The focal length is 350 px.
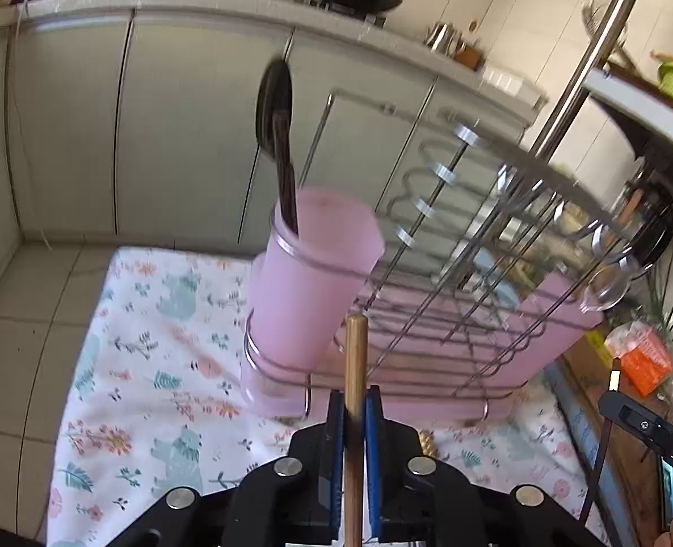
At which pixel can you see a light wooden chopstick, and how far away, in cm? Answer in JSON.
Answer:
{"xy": [354, 479], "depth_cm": 11.0}

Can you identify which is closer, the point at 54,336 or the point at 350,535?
the point at 350,535

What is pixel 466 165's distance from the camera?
1.03 meters

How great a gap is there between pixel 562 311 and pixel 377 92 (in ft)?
2.57

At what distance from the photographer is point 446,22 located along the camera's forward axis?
1.14m

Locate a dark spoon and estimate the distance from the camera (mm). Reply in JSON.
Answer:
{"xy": [276, 122], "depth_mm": 150}

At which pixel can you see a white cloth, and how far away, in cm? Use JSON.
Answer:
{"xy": [154, 388], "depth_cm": 23.6}

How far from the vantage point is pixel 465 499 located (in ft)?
0.20

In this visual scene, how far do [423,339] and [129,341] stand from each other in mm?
275

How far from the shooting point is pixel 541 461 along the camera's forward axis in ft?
0.96

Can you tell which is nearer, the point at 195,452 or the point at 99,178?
the point at 195,452

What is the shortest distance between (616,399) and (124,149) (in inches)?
40.77

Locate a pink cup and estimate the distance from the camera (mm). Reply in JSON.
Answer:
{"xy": [308, 287], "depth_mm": 182}

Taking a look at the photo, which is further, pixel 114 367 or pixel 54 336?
pixel 54 336

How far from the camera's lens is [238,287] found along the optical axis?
346 mm

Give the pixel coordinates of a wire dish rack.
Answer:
(466, 252)

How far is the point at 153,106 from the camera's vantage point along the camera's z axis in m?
0.71

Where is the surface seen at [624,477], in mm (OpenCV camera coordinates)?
(365, 247, 269)

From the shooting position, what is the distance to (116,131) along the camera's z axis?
0.72 m

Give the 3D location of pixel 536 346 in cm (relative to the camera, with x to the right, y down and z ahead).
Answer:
(16.8, 5.8, 25.4)

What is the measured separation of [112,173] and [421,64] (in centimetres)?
86.6

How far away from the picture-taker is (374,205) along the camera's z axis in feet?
3.54
